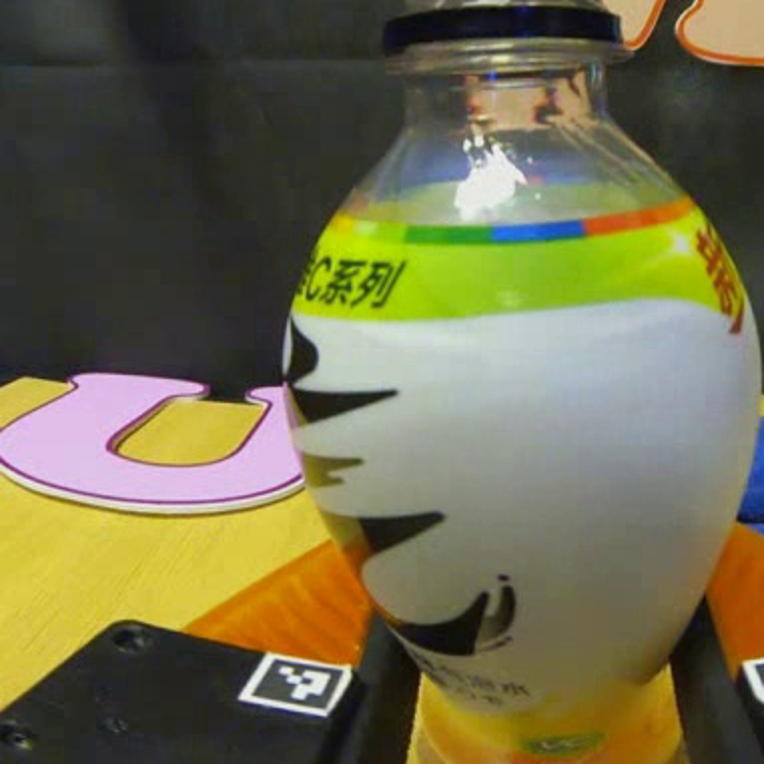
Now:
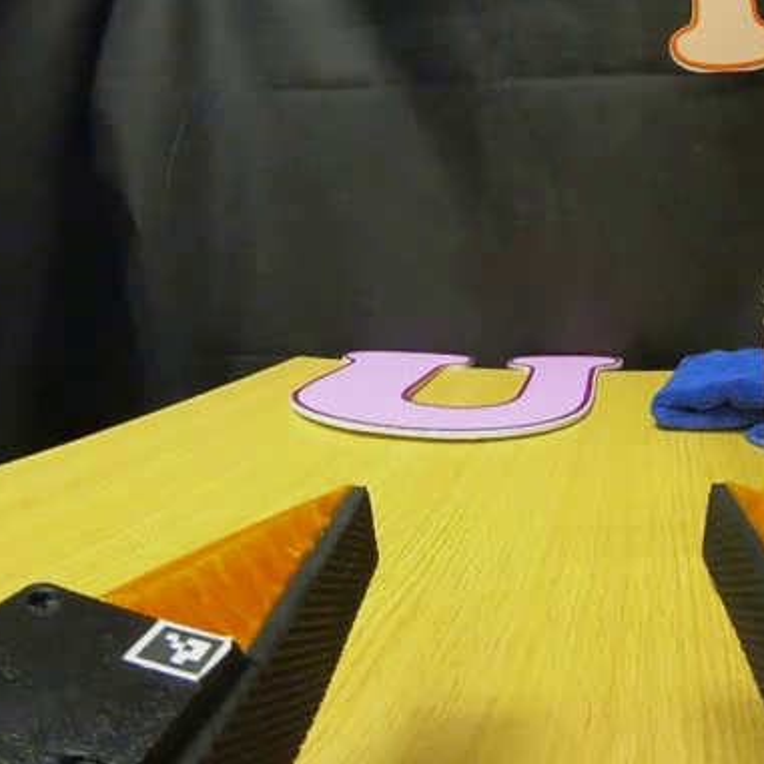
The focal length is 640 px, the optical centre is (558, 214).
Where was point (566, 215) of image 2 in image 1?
[300, 226]
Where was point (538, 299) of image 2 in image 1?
[270, 325]
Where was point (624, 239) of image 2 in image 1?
hidden
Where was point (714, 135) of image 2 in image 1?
hidden
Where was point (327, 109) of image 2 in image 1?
[51, 90]
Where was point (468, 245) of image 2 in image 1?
[191, 258]
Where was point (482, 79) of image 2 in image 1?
[215, 58]
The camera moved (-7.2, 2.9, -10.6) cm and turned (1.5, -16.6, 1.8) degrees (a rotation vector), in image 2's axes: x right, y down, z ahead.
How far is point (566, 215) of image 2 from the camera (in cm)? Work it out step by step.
Same point in image 1: (300, 226)
Lens distortion: too large to triangulate
Depth ≈ 67.6 cm
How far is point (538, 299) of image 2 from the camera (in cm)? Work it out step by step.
Same point in image 1: (270, 325)
Lens distortion: too large to triangulate
Depth ≈ 68.6 cm
